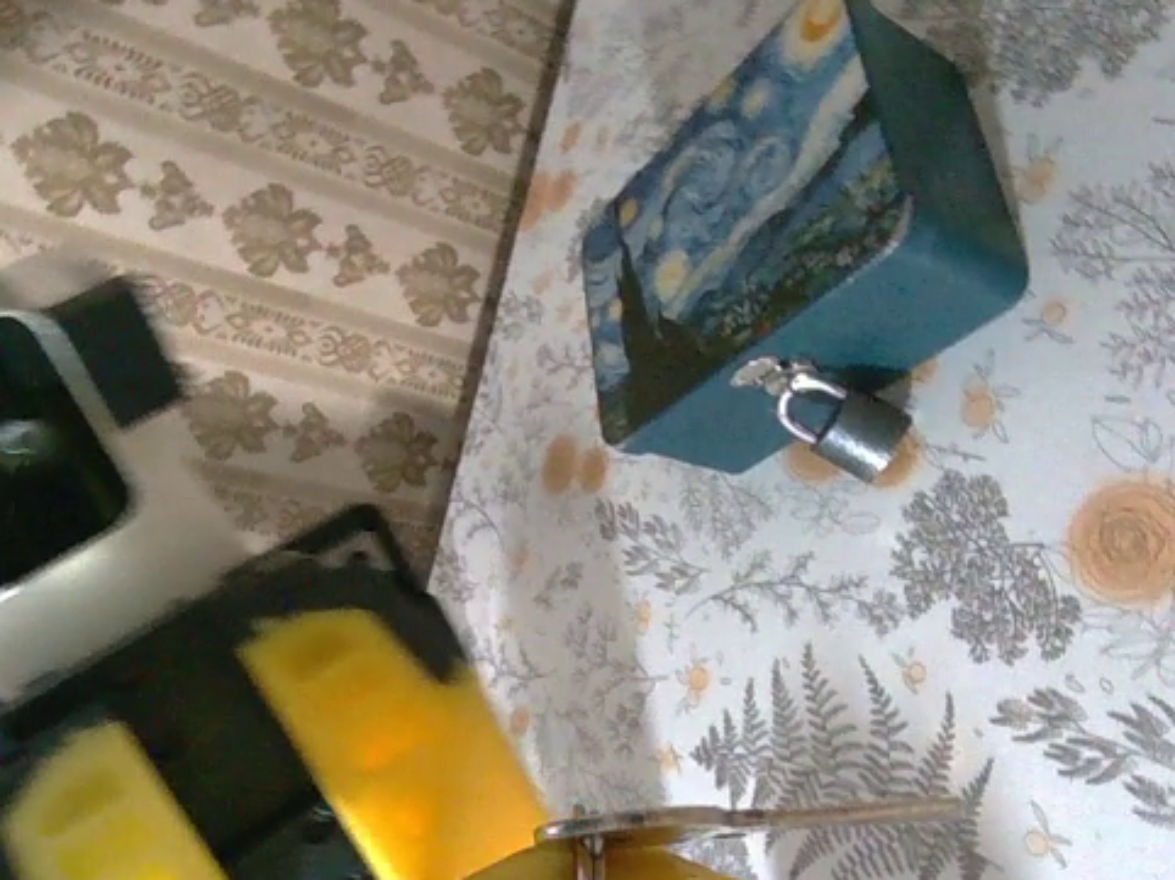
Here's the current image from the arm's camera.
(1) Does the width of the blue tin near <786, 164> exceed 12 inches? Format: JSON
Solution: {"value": false}
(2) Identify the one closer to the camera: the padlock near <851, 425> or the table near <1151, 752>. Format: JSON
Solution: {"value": "table"}
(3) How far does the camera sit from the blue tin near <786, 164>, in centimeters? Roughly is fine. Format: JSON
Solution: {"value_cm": 36}
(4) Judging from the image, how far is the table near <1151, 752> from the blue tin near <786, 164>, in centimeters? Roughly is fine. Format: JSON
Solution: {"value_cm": 24}
